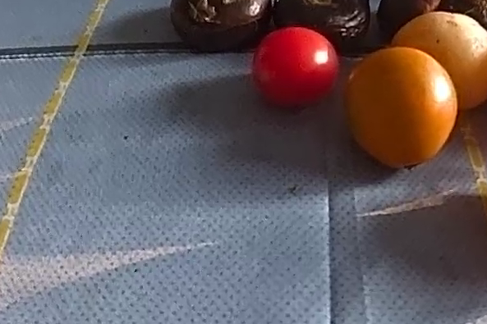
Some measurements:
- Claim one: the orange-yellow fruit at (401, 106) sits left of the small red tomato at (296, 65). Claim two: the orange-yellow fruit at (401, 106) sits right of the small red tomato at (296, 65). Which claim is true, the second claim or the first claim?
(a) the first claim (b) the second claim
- (b) the second claim
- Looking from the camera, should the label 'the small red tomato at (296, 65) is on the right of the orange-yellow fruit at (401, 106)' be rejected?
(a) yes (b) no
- (a) yes
